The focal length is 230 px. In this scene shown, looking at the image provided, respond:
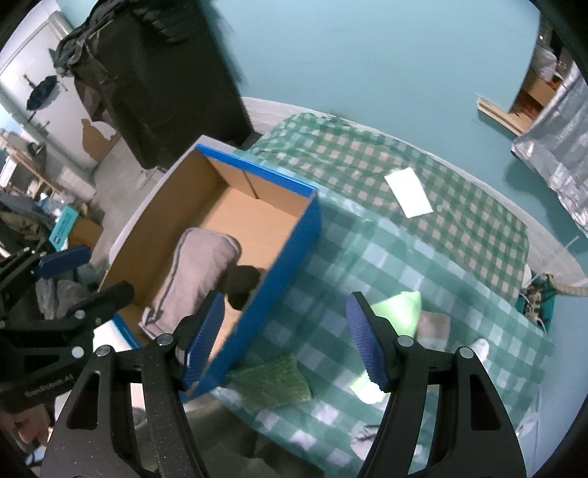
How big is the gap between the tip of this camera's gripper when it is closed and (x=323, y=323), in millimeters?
198

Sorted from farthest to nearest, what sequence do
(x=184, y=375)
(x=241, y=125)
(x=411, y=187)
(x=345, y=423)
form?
(x=241, y=125)
(x=411, y=187)
(x=345, y=423)
(x=184, y=375)

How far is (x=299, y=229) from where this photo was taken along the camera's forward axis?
0.253 metres

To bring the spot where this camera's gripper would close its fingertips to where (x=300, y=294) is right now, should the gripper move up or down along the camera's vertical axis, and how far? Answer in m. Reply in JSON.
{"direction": "down", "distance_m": 0.045}

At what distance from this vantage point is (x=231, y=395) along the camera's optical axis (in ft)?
0.909

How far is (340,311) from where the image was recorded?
0.990 feet

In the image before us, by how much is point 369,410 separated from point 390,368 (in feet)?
0.913

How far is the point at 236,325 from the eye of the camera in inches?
8.37

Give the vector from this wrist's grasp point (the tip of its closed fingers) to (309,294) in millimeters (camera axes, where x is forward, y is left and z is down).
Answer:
(190, -35, 45)

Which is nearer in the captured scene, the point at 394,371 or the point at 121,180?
the point at 394,371

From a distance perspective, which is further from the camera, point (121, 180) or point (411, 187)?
point (121, 180)

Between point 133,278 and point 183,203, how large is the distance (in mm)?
161

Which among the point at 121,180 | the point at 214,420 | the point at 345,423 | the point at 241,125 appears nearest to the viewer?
the point at 345,423

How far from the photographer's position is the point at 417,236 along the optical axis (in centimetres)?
63.3

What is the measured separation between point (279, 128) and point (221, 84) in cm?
35.6

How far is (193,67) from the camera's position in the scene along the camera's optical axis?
0.667 m

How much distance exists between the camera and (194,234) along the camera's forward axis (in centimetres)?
36.9

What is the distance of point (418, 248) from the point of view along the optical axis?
31.1 cm

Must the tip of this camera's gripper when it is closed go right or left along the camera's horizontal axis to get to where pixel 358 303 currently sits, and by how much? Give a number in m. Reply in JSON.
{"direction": "right", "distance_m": 0.034}

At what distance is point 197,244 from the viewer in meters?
0.352

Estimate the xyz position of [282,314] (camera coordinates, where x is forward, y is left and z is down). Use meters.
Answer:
(0.315, 0.003, 0.111)

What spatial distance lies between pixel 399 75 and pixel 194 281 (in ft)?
2.470

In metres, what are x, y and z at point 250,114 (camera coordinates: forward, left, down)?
(1.088, 0.188, -0.668)

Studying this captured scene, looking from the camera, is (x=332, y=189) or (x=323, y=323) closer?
(x=323, y=323)

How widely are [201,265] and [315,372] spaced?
0.230 metres

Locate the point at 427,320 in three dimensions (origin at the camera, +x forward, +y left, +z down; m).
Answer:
(0.246, -0.192, 0.110)

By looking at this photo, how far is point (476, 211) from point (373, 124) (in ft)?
1.680
